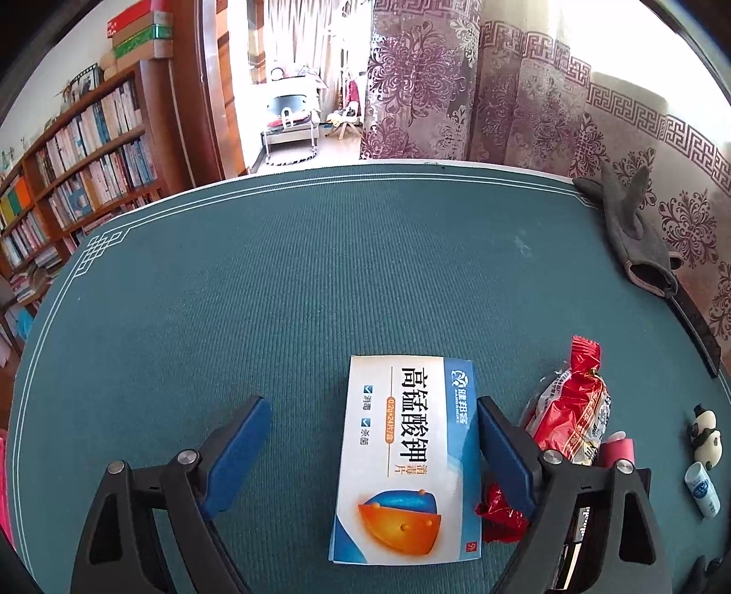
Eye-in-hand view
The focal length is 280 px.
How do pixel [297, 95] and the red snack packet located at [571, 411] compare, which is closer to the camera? the red snack packet located at [571, 411]
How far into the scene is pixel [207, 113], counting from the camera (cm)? around 75.0 centimeters
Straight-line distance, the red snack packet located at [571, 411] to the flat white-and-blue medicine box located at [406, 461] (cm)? around 7.7 centimeters
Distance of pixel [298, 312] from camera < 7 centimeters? no
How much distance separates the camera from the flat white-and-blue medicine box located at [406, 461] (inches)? around 3.6 inches
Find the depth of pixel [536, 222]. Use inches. around 8.7 inches
